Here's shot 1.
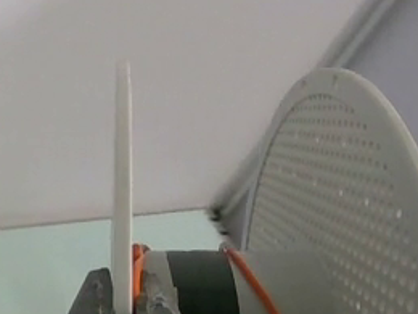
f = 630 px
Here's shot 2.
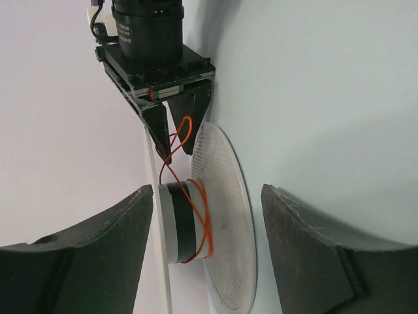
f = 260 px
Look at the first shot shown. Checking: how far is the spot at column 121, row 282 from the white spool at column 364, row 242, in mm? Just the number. 68
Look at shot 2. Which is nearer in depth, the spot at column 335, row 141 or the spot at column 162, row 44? spot at column 335, row 141
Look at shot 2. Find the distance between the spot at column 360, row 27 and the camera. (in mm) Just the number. 87
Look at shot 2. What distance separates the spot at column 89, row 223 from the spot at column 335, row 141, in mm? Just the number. 99
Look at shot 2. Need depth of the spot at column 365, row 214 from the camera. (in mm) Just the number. 91
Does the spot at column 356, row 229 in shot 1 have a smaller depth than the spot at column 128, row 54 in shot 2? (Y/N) Y
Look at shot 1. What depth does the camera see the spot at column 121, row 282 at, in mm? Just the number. 122
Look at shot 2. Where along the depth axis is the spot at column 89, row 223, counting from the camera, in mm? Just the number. 89
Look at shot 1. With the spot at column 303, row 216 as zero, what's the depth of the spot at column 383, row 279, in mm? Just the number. -54
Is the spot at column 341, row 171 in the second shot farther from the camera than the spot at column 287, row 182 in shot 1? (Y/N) N
